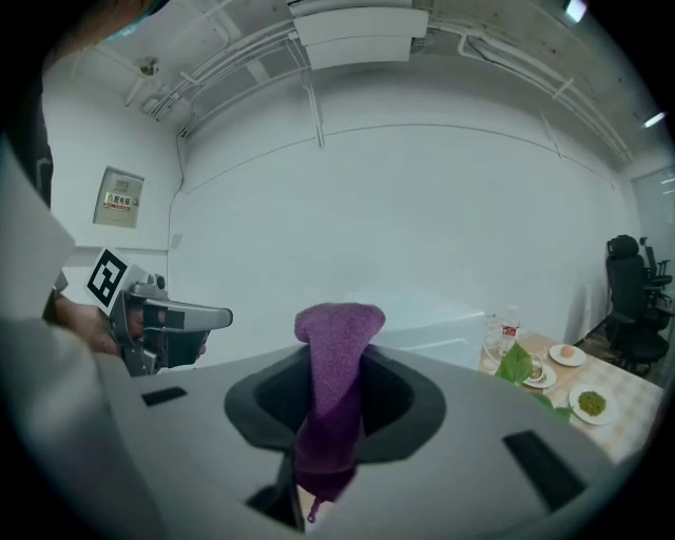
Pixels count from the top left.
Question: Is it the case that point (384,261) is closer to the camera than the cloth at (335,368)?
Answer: no

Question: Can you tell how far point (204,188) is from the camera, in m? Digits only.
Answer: 1.276

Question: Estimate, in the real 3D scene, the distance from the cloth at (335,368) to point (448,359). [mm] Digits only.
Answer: 294

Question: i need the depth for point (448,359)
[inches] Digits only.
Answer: 9.4

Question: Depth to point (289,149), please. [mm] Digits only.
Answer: 1074

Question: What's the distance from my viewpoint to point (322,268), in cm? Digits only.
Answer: 104.4

